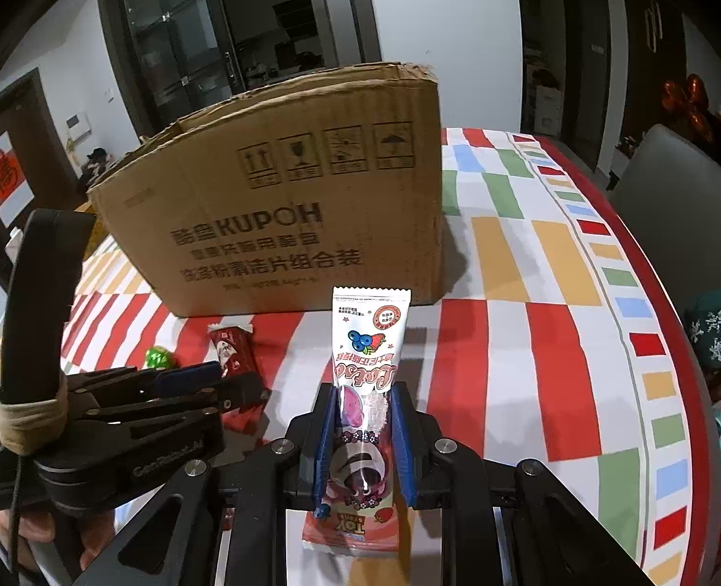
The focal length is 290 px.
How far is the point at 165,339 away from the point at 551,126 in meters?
3.688

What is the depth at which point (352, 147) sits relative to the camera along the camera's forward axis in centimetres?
11.9

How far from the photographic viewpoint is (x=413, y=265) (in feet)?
0.576

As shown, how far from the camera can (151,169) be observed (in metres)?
0.122

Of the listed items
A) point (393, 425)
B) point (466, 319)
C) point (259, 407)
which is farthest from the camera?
point (466, 319)

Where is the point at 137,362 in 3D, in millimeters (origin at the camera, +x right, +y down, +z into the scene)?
(-214, 62, 213)

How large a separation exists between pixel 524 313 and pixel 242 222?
197 millimetres

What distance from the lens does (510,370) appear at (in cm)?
16.2

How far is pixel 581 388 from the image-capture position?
0.464 feet

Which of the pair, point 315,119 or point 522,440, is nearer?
point 315,119

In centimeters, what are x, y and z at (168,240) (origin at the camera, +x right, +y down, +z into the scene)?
(-12.9, -3.7, 16.4)

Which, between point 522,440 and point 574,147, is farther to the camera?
point 574,147

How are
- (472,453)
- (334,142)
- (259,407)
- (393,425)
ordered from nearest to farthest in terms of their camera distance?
(472,453) → (393,425) → (334,142) → (259,407)

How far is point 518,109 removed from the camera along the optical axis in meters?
0.957

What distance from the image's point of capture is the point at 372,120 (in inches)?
4.27

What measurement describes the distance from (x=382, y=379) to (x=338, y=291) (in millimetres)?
51

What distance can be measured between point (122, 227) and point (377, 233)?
0.177 m

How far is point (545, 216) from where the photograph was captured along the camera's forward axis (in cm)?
26.2

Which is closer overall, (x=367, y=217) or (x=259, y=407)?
(x=367, y=217)

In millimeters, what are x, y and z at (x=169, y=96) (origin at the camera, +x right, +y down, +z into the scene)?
(-1167, -1240, 1204)

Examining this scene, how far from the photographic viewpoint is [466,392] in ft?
0.520

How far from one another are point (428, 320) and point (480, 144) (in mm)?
381

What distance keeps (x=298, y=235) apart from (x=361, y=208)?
40 mm
